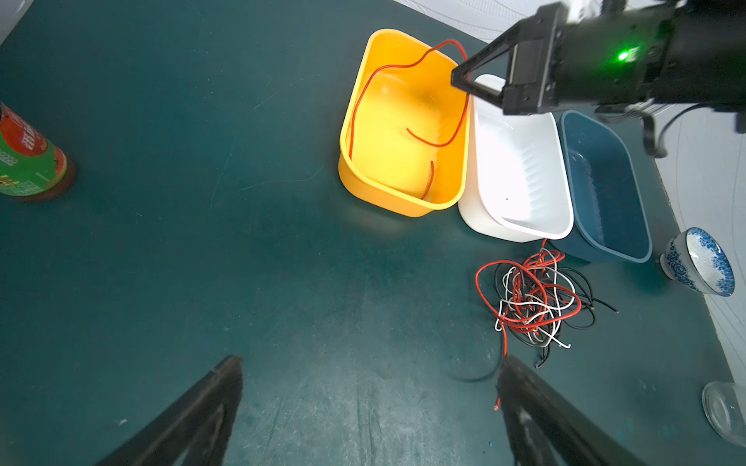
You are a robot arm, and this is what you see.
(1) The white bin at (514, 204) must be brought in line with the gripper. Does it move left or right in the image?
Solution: left
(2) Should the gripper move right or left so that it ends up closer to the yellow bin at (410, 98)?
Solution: right
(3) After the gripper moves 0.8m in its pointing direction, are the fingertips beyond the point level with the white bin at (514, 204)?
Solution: yes
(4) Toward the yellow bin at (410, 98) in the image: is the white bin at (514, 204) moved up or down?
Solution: up
